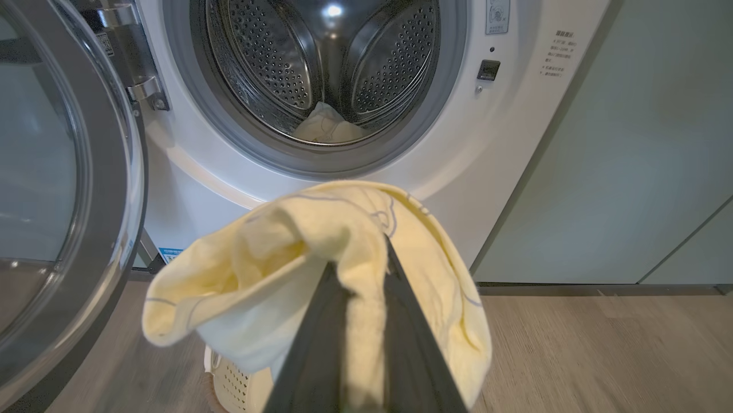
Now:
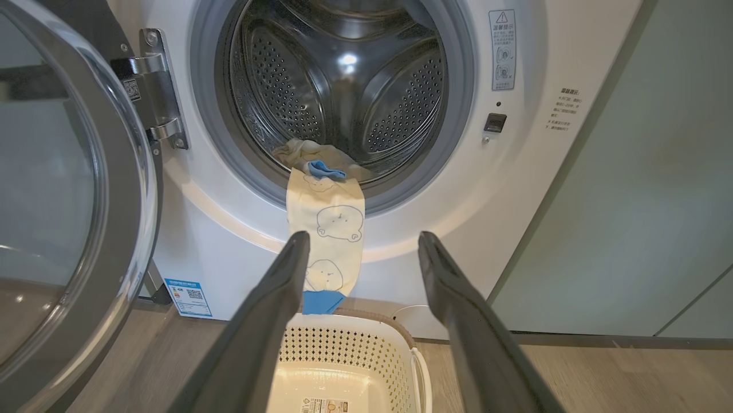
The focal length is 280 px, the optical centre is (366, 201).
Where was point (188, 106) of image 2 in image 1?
[166, 65]
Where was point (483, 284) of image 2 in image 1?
[473, 240]
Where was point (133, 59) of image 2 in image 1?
[101, 11]
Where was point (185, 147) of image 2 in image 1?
[166, 108]
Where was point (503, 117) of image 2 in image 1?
[496, 63]
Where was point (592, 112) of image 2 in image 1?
[586, 57]
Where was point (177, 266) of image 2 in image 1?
[171, 234]
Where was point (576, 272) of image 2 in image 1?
[565, 223]
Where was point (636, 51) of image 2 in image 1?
out of view
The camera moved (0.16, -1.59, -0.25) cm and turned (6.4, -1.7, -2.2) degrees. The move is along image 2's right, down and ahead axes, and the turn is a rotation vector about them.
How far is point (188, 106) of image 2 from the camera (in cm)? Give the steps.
In image 1: (166, 65)
Lens distortion: too large to triangulate
Depth by eye ≈ 33.5 cm
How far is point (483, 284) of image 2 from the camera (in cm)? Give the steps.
In image 1: (473, 240)
Lens distortion: small
Corrected for the turn = (473, 240) rotated by (-6.4, 1.7, 2.2) degrees = (483, 278)
Shift in y = 278 - 284 = -6 px, too small to triangulate
Depth by eye ≈ 48.1 cm
